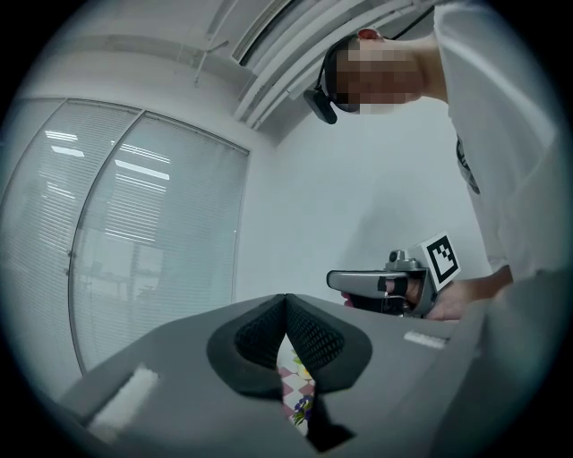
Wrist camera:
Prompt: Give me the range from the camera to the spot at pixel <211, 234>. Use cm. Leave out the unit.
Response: 87.3

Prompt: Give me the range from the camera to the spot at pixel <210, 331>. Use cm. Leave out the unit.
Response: 5.3

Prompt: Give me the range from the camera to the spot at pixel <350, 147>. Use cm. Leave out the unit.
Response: 72.3

